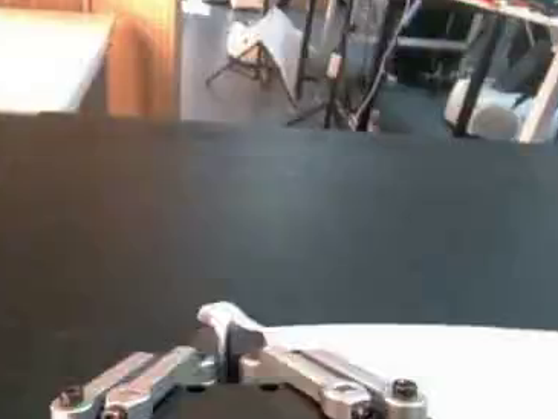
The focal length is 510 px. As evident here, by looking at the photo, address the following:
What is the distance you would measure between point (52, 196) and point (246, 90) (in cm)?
307.2

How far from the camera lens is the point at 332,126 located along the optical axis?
2.564m

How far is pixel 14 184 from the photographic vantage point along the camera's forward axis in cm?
38.7

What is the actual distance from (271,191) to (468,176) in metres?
0.209

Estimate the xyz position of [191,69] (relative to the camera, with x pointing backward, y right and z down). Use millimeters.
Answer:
(-3642, -641, -1017)

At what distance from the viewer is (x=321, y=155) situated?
51.8 centimetres

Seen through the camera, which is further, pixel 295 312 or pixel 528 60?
pixel 528 60

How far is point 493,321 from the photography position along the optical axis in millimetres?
338

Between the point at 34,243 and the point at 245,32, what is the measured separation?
3554 mm

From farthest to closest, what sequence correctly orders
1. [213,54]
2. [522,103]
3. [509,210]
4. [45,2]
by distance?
[213,54], [522,103], [45,2], [509,210]

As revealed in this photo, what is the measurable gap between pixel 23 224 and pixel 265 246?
0.177 meters

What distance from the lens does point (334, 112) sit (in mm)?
2462

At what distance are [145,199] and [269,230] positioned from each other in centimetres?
10.3

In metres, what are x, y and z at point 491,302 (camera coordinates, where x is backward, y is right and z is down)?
(-0.355, 0.138, 0.061)

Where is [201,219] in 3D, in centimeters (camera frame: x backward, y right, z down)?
(-38.6, -6.1, 0.8)

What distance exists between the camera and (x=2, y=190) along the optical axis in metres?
0.376

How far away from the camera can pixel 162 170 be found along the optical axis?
0.443 m

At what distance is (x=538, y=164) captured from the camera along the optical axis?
22.76 inches

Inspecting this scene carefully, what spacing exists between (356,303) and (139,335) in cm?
13.9

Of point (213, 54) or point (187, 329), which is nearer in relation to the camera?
point (187, 329)

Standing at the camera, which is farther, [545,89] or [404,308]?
[545,89]

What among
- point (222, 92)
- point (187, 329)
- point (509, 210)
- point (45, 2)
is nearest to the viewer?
point (187, 329)

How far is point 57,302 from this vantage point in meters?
0.283
